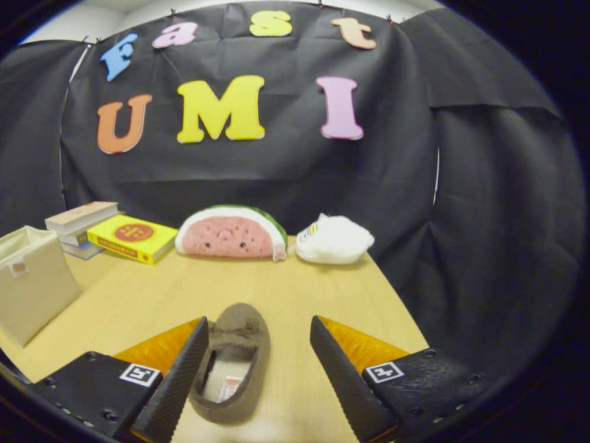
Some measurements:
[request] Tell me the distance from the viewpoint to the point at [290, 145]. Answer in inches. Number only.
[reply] 30.9
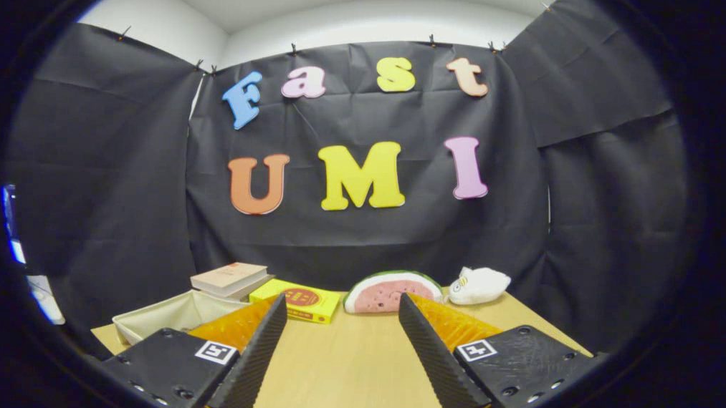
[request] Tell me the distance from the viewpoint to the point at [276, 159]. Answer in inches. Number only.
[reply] 39.9
